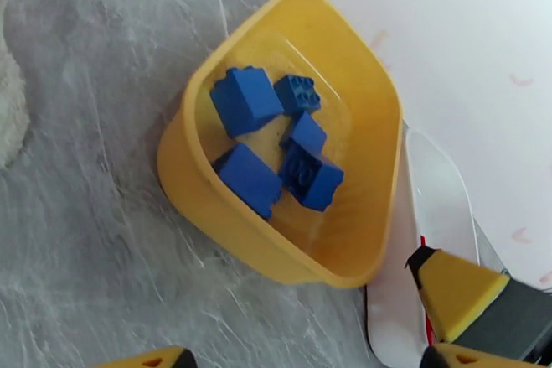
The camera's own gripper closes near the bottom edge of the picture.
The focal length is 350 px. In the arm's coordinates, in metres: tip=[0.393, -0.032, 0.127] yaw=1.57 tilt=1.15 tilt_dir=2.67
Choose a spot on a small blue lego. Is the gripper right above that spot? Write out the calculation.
Small blue lego: at (296, 93)
Spot straight below the gripper: (158, 348)
Offset right in the image ≈ 0.075 m
Offset up in the image ≈ 0.206 m
Image right, in the arm's axes = (cos(yaw), sin(yaw)) = (cos(1.57), sin(1.57)) = (0.001, 1.000)
Image up, in the arm's axes = (-sin(yaw), cos(yaw)) = (-1.000, 0.001)
Move = offset right × image right + offset up × image up = 0.075 × (0.001, 1.000) + 0.206 × (-1.000, 0.001) = (-0.206, 0.075) m
New position = tip + move = (0.393, -0.032) + (-0.206, 0.075) = (0.187, 0.043) m
Length of the move = √((-0.206)² + 0.075²) = 0.219 m
Lined up (within 0.02 m)? 0.219 ≥ 0.02, so no
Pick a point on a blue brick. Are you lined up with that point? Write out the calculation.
Blue brick: at (303, 130)
Spot straight below the gripper: (158, 348)
Offset right in the image ≈ 0.088 m
Offset up in the image ≈ 0.175 m
Image right, in the arm's axes = (cos(yaw), sin(yaw)) = (cos(1.57), sin(1.57)) = (0.001, 1.000)
Image up, in the arm's axes = (-sin(yaw), cos(yaw)) = (-1.000, 0.001)
Move = offset right × image right + offset up × image up = 0.088 × (0.001, 1.000) + 0.175 × (-1.000, 0.001) = (-0.175, 0.088) m
New position = tip + move = (0.393, -0.032) + (-0.175, 0.088) = (0.218, 0.056) m
Length of the move = √((-0.175)² + 0.088²) = 0.196 m
Lined up (within 0.02 m)? 0.196 ≥ 0.02, so no
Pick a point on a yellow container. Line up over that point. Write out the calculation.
Yellow container: at (296, 34)
Spot straight below the gripper: (158, 348)
Offset right in the image ≈ 0.072 m
Offset up in the image ≈ 0.286 m
Image right, in the arm's axes = (cos(yaw), sin(yaw)) = (cos(1.57), sin(1.57)) = (0.001, 1.000)
Image up, in the arm's axes = (-sin(yaw), cos(yaw)) = (-1.000, 0.001)
Move = offset right × image right + offset up × image up = 0.072 × (0.001, 1.000) + 0.286 × (-1.000, 0.001) = (-0.286, 0.072) m
New position = tip + move = (0.393, -0.032) + (-0.286, 0.072) = (0.107, 0.040) m
Length of the move = √((-0.286)² + 0.072²) = 0.295 m
Lined up before moving (within 0.02 m)? 0.295 ≥ 0.02, so no
